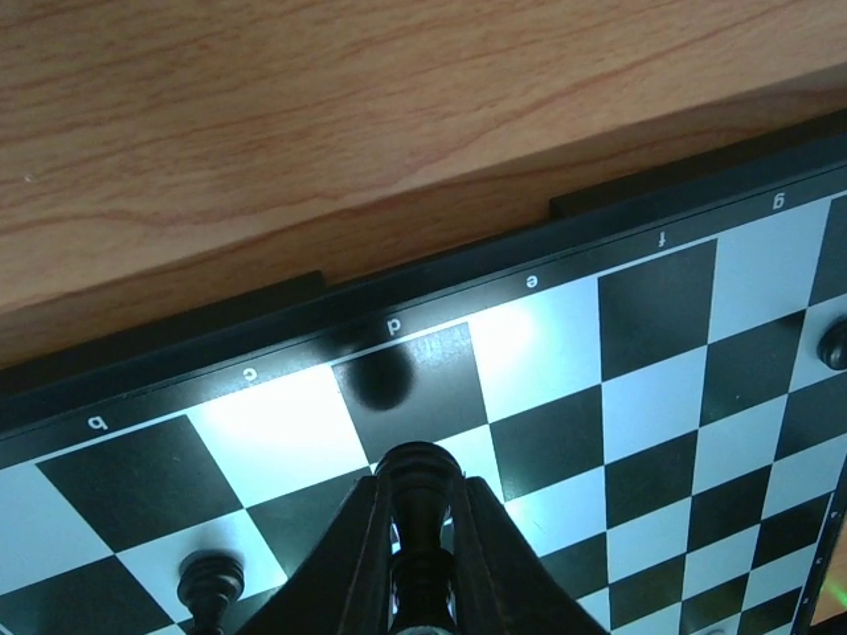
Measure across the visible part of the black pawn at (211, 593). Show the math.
True span ≈ 1.5 cm
Edges: (178, 593), (241, 593)
Apparent span = 241 − 178 = 63 px
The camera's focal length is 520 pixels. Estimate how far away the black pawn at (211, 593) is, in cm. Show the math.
Depth = focal length × true span / apparent span = 520 × 1.5 / 63 = 12.4 cm
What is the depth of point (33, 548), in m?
0.114
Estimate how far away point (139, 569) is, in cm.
12.5
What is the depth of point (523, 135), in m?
0.115
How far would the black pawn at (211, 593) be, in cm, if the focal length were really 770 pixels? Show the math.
Depth = focal length × true span / apparent span = 770 × 1.5 / 63 = 18.3 cm
